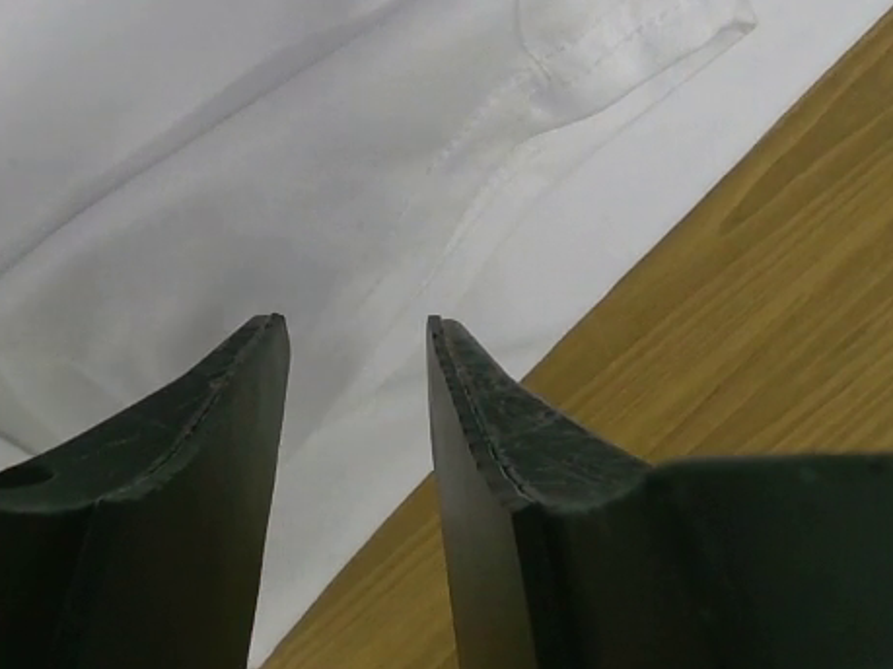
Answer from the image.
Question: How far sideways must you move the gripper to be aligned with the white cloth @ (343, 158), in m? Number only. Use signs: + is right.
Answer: -0.003

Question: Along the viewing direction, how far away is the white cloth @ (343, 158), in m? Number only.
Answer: 0.163

